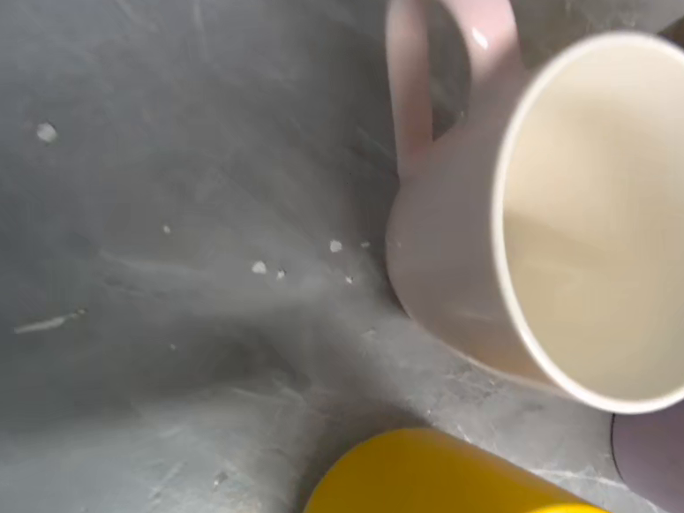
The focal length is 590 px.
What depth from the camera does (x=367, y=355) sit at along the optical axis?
0.703 ft

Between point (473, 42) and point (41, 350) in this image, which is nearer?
point (473, 42)

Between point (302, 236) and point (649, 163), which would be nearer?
point (649, 163)

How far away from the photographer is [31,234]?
19.0 cm

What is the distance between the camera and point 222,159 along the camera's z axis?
20.4 cm

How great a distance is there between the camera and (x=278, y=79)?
8.25 inches

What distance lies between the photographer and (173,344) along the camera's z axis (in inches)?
7.81

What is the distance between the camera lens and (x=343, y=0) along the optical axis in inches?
8.47

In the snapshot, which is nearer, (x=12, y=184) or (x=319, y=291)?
(x=12, y=184)

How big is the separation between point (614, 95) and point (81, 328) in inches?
6.46

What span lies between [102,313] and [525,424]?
0.158 m

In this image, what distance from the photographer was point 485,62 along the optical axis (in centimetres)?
13.5

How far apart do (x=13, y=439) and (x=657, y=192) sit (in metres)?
0.196

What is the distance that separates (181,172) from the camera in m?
0.201

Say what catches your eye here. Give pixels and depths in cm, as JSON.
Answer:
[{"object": "pink mug", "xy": [621, 221], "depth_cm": 16.4}]

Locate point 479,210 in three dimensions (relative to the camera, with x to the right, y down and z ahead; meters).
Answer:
(0.030, -0.009, 0.126)

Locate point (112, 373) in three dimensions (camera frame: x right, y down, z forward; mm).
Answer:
(-68, 35, 194)

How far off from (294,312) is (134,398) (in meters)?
0.055
